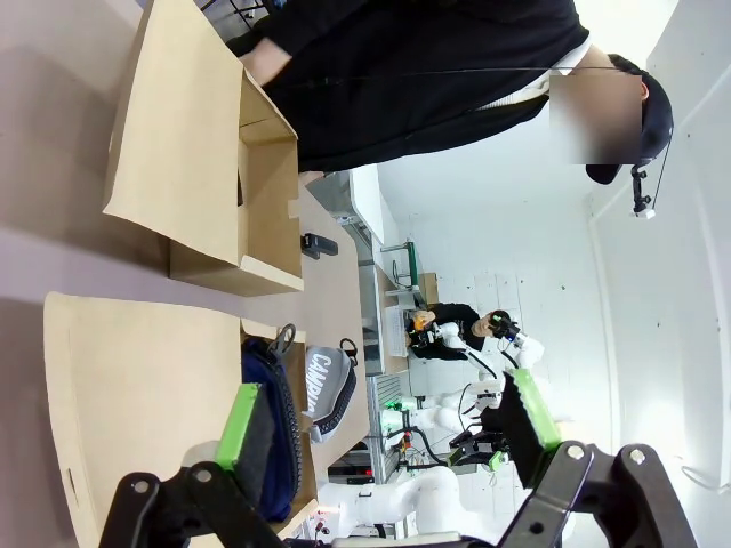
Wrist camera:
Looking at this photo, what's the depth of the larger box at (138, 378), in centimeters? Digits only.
25.9

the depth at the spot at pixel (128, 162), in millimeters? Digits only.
232

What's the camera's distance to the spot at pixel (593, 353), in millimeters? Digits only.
3329

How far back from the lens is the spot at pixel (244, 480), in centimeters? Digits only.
10.6

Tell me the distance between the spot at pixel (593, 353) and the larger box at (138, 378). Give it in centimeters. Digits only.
383.7

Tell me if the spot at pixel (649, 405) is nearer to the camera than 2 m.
No.

